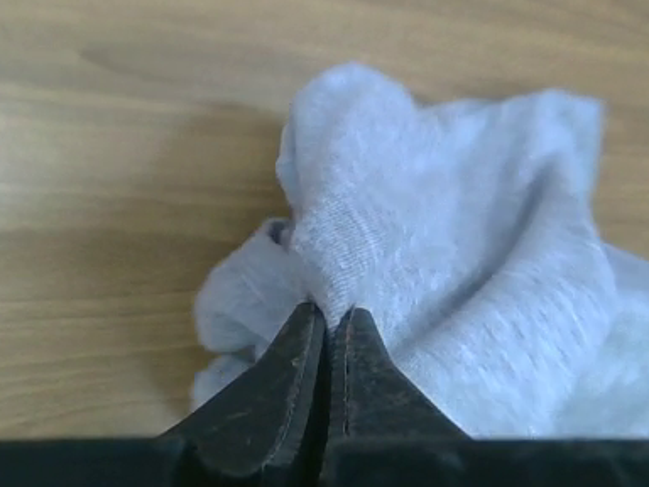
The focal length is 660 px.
Is the spot at (303, 357) more distant from the camera than 9 inches?
(A) Yes
(B) No
Answer: (B) No
Is the spot at (53, 318) more distant from the camera than 13 inches?
(A) Yes
(B) No
Answer: (B) No
Is the spot at (475, 19) more distant from the camera than 20 inches?
(A) Yes
(B) No
Answer: (B) No
Is the spot at (2, 176) more distant from the camera than 21 inches?
(A) Yes
(B) No
Answer: (B) No
Is the spot at (644, 396) more distant from the camera than 25 inches?
(A) Yes
(B) No
Answer: (B) No
Is the spot at (188, 261) more distant from the camera than 5 inches?
(A) No
(B) Yes
Answer: (B) Yes
